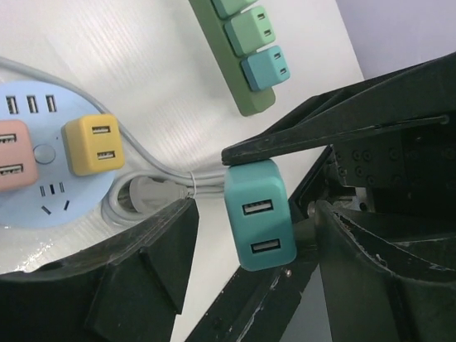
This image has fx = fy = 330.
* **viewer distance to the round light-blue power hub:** 24cm.
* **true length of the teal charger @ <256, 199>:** 5cm.
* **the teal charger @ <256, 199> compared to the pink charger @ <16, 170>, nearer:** The teal charger.
